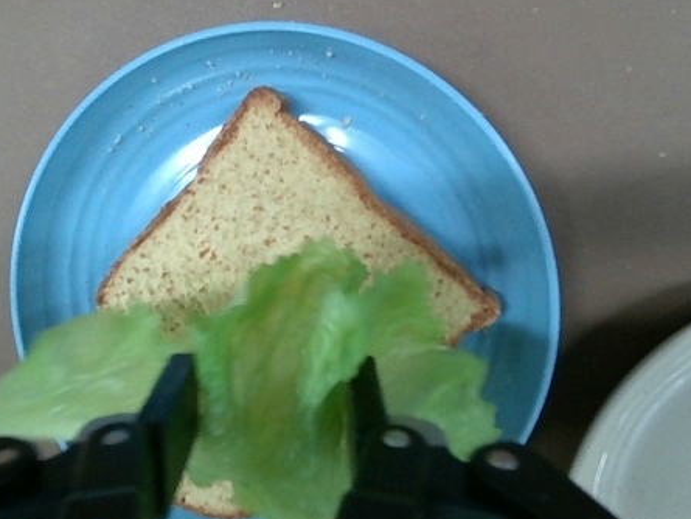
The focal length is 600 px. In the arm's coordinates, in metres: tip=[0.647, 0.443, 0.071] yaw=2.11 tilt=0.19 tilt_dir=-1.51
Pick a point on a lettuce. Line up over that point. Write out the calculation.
Lettuce: at (280, 355)
Going straight down, the gripper lands at: (273, 391)
Offset right in the picture ≈ 0.006 m
Offset up in the picture ≈ 0.016 m
Picture right, in the arm's axes = (cos(yaw), sin(yaw)) = (cos(2.11), sin(2.11)) = (-0.513, 0.858)
Picture up, in the arm's axes = (-sin(yaw), cos(yaw)) = (-0.858, -0.513)
Move = offset right × picture right + offset up × picture up = 0.006 × (-0.513, 0.858) + 0.016 × (-0.858, -0.513) = (-0.017, -0.003) m
Goal = tip + move = (0.647, 0.443) + (-0.017, -0.003) = (0.630, 0.440) m
Distance to move = √((-0.017)² + (-0.003)²) = 0.017 m
Lined up before the move (within 0.02 m)? 0.017 < 0.02, so yes
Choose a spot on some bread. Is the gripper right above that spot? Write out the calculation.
Bread: at (269, 191)
Going straight down, the gripper lands at: (273, 391)
Offset right in the picture ≈ -0.013 m
Offset up in the picture ≈ 0.051 m
Picture right, in the arm's axes = (cos(yaw), sin(yaw)) = (cos(2.11), sin(2.11)) = (-0.513, 0.858)
Picture up, in the arm's axes = (-sin(yaw), cos(yaw)) = (-0.858, -0.513)
Move = offset right × picture right + offset up × picture up = -0.013 × (-0.513, 0.858) + 0.051 × (-0.858, -0.513) = (-0.037, -0.037) m
Goal = tip + move = (0.647, 0.443) + (-0.037, -0.037) = (0.610, 0.406) m
Distance to move = √((-0.037)² + (-0.037)²) = 0.052 m
Lined up (within 0.02 m)? 0.052 ≥ 0.02, so no
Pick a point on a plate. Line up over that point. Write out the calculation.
Plate: at (128, 149)
Going straight down, the gripper lands at: (273, 391)
Offset right in the picture ≈ -0.073 m
Offset up in the picture ≈ 0.067 m
Picture right, in the arm's axes = (cos(yaw), sin(yaw)) = (cos(2.11), sin(2.11)) = (-0.513, 0.858)
Picture up, in the arm's axes = (-sin(yaw), cos(yaw)) = (-0.858, -0.513)
Move = offset right × picture right + offset up × picture up = -0.073 × (-0.513, 0.858) + 0.067 × (-0.858, -0.513) = (-0.020, -0.097) m
Goal = tip + move = (0.647, 0.443) + (-0.020, -0.097) = (0.627, 0.346) m
Distance to move = √((-0.020)² + (-0.097)²) = 0.099 m
Lined up before the move (within 0.02 m)? 0.099 ≥ 0.02, so no
